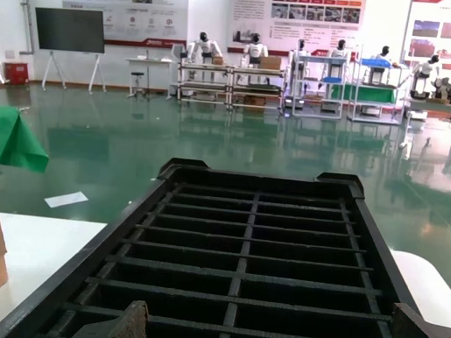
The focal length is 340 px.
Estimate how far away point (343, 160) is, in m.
4.136
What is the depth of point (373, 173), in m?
3.709
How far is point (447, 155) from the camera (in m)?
4.756
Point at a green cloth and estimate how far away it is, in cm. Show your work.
Position in the image: (0, 139)
Opposite edges: (5, 164), (9, 107)
Span in the image = sqrt((9 - 5)^2 + (164 - 107)^2) = 57 px
Physical span: about 31.0 cm
Depth = focal length * physical span / span in the image = 340 * 31.0 / 57 = 184.9 cm
